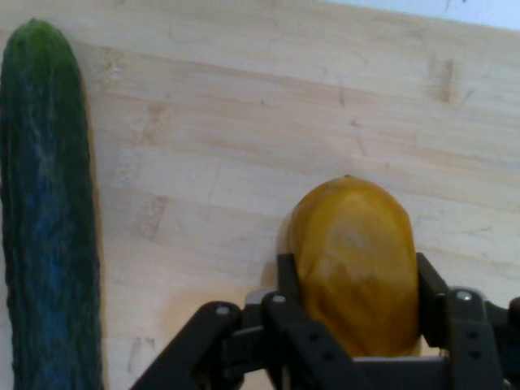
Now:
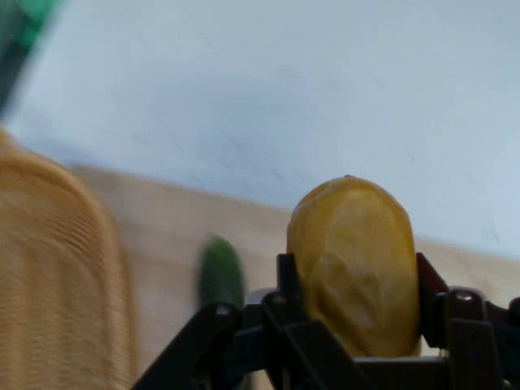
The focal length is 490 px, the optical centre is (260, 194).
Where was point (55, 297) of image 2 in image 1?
out of view
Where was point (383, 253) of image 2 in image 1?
moved
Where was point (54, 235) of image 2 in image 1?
out of view
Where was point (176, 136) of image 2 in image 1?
out of view
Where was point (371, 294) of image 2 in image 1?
moved
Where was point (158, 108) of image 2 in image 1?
out of view
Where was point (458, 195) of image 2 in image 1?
out of view
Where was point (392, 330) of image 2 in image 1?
moved
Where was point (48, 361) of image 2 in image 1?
out of view
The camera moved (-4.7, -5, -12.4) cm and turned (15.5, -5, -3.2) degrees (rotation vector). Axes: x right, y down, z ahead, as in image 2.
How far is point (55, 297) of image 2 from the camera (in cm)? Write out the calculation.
In image 1: out of view, so can't triangulate
Depth ≈ 37.7 cm
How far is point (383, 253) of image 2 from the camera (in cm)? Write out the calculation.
In image 1: it moved, so can't triangulate
Depth ≈ 15.6 cm
